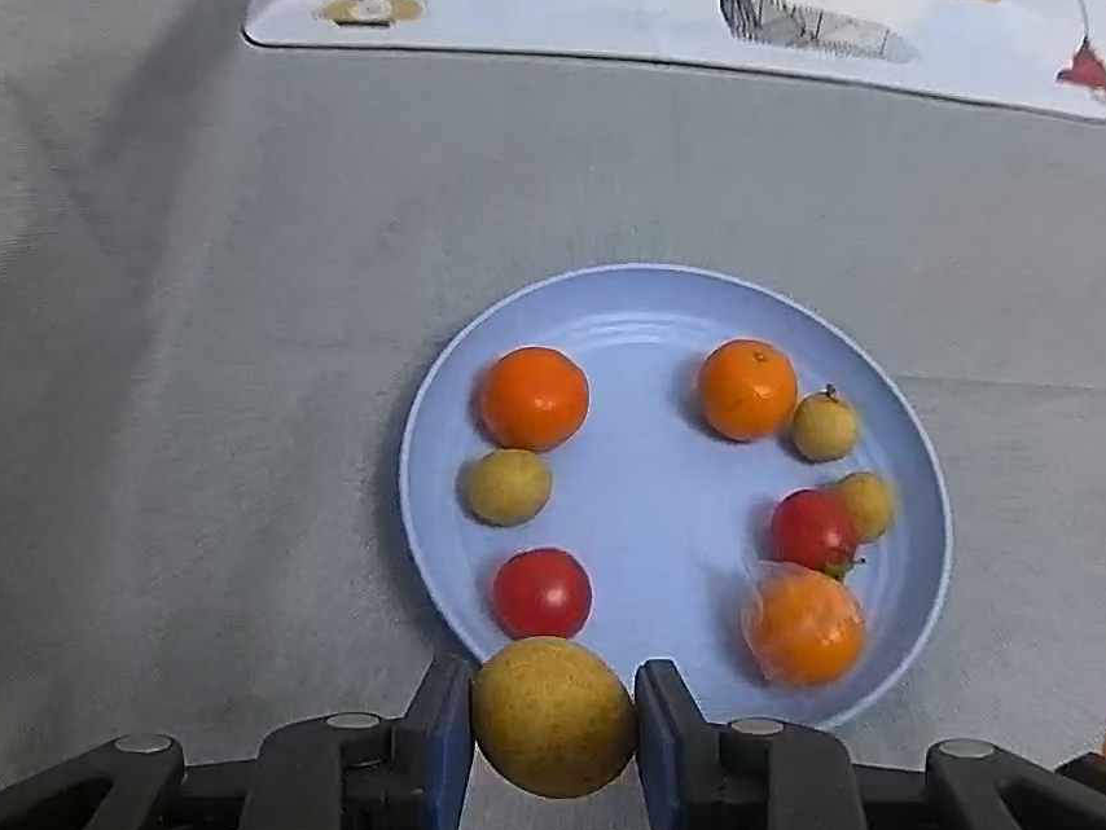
Once the photo is flipped top to bottom, which side of the frame holds the grey cloth at (150, 275), right or left?
Answer:
left
Which side edge of the frame is the grey cloth at (150, 275) closest to: right or left?
Answer:
left
Would the yellow fruit at (554, 719) slide through a gap that the blue plate at (662, 509) only barely fits through?
Answer:
yes
